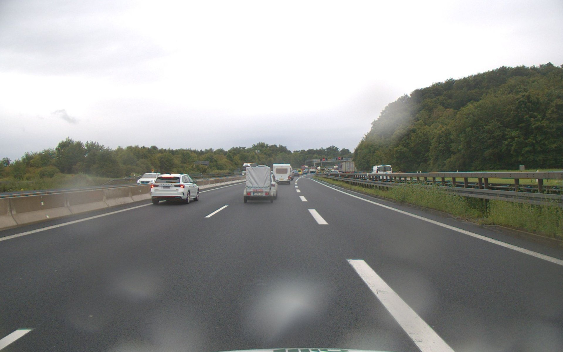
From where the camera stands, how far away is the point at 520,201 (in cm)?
1354

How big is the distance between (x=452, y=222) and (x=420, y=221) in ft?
3.32

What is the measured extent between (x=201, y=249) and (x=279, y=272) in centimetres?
284

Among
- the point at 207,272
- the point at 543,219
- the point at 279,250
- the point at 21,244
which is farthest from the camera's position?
the point at 543,219

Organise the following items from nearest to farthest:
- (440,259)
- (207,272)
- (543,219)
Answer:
(207,272), (440,259), (543,219)

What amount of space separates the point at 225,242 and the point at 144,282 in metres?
3.98

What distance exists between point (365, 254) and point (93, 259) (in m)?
5.00

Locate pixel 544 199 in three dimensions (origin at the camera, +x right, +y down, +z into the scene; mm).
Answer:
(6627, 637, 12152)

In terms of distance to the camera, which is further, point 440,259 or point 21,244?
point 21,244

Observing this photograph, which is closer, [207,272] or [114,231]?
[207,272]

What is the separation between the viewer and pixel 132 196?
2397cm

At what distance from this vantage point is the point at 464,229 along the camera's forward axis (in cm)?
1318

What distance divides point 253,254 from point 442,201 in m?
11.9

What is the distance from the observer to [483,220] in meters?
15.0

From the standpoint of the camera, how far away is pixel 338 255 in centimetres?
889

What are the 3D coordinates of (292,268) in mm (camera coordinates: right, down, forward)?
(106, 1470, 7648)

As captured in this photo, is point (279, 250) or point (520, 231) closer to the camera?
point (279, 250)

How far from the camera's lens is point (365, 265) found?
26.0 ft

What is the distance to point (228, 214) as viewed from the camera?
17.7m

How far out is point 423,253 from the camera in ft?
30.0

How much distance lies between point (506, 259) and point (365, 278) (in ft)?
10.6

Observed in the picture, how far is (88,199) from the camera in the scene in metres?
18.6

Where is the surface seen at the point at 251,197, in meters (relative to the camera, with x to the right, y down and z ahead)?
(-1.81, 1.20, 24.47)
